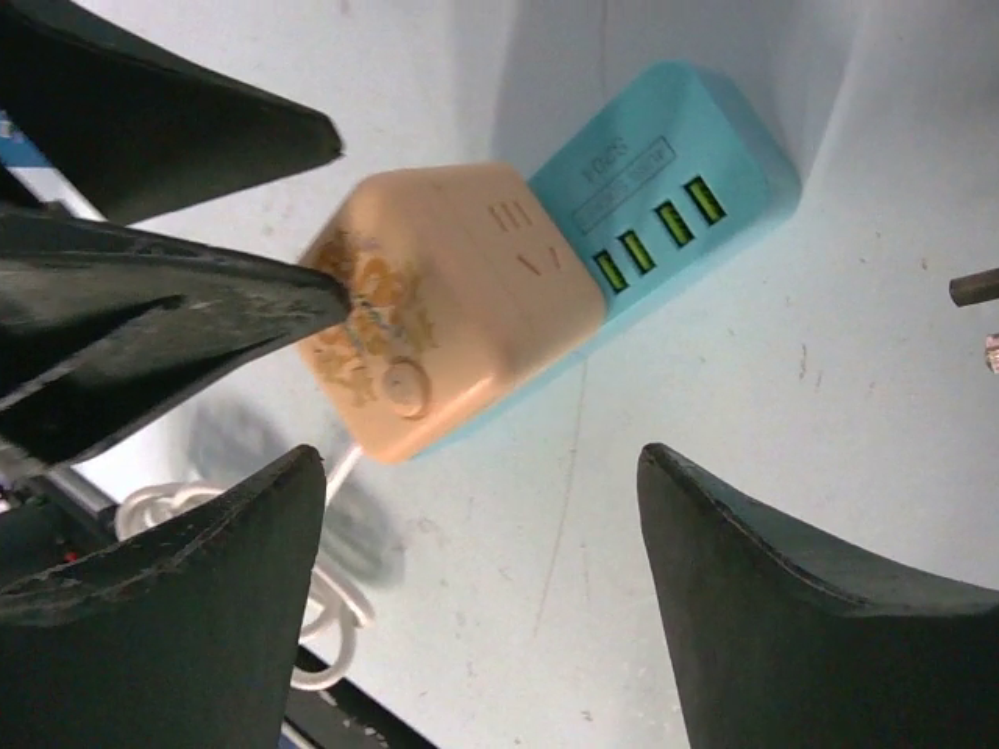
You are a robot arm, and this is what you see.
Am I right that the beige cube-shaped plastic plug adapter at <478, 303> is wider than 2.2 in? yep
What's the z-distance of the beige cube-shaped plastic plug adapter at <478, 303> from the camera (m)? approx. 0.146 m
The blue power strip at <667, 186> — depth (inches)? approx. 6.7 in
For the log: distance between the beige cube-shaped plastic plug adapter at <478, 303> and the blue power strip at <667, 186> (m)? approx. 0.063 m
